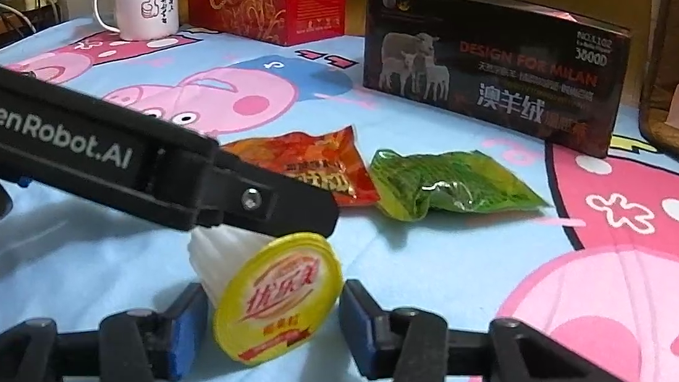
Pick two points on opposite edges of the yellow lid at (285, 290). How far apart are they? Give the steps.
Real span ≈ 4.3 cm
Edge pixels: (224, 352), (331, 245)
Span in pixels = sqrt((331 - 224)^2 + (352 - 245)^2) = 151 px
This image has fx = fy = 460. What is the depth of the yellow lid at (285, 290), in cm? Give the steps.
Depth = focal length * real span / span in pixels = 460 * 4.3 / 151 = 13.1 cm
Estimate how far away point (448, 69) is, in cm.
30.5
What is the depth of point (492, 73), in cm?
28.3
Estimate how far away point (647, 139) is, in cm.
28.4
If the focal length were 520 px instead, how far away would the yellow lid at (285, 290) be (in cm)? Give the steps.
Depth = focal length * real span / span in pixels = 520 * 4.3 / 151 = 14.8 cm
